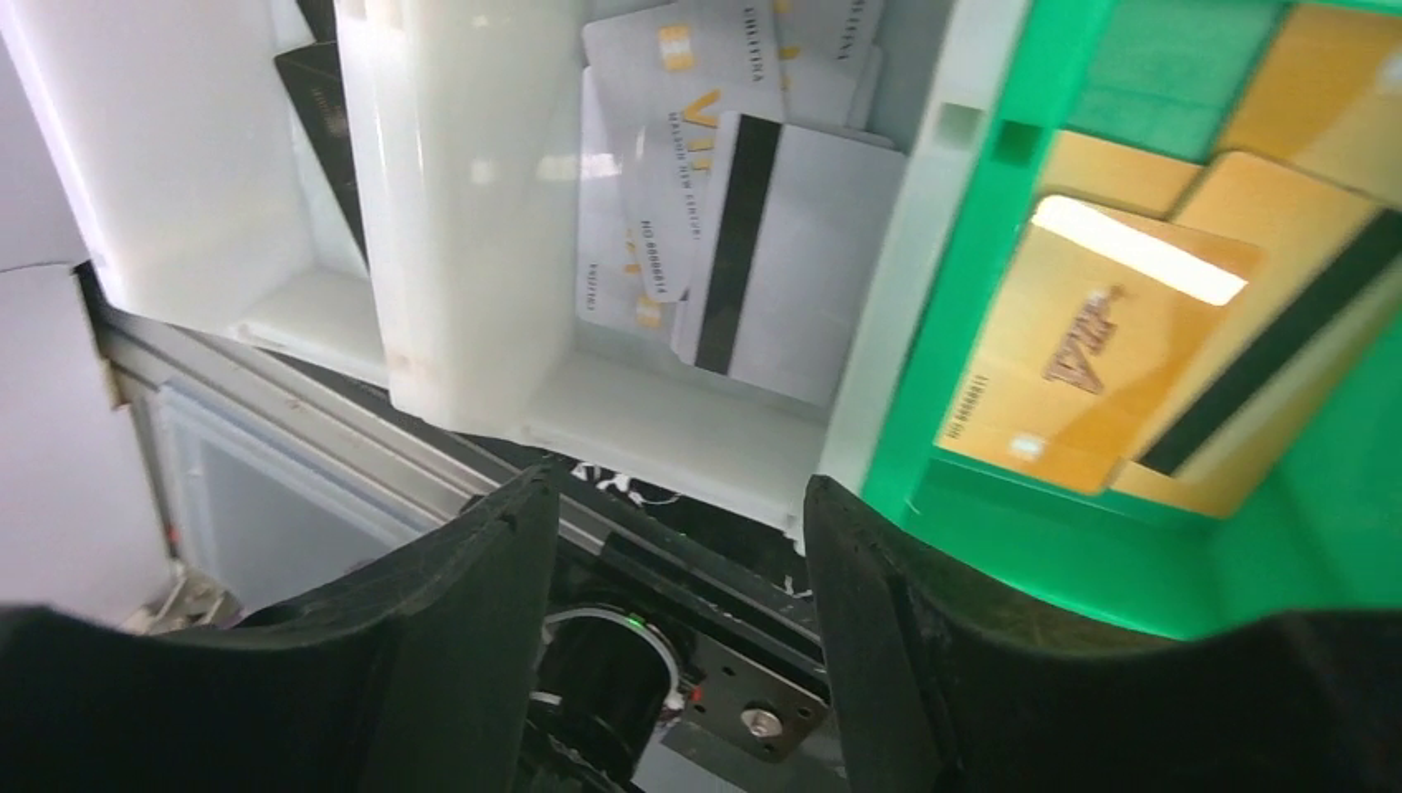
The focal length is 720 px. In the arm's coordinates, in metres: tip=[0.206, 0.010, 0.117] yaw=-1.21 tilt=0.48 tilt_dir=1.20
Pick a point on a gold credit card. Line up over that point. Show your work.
Gold credit card: pixel (1121, 281)
Going straight down, the gripper lands at: (788, 310)
Offset right in the image: about 0.087 m
Offset up in the image: about 0.024 m
Image right, in the arm's axes = (cos(yaw), sin(yaw)) = (cos(-1.21), sin(-1.21)) = (0.353, -0.936)
Image up, in the arm's axes = (-sin(yaw), cos(yaw)) = (0.936, 0.353)
Move = offset right * image right + offset up * image up = 0.087 * (0.353, -0.936) + 0.024 * (0.936, 0.353) = (0.053, -0.073) m
Goal = tip + move = (0.206, 0.010) + (0.053, -0.073) = (0.259, -0.063) m
Distance to move = sqrt(0.053^2 + (-0.073)^2) = 0.090 m
Already lined up (within 0.02 m)? 0.090 >= 0.02, so no
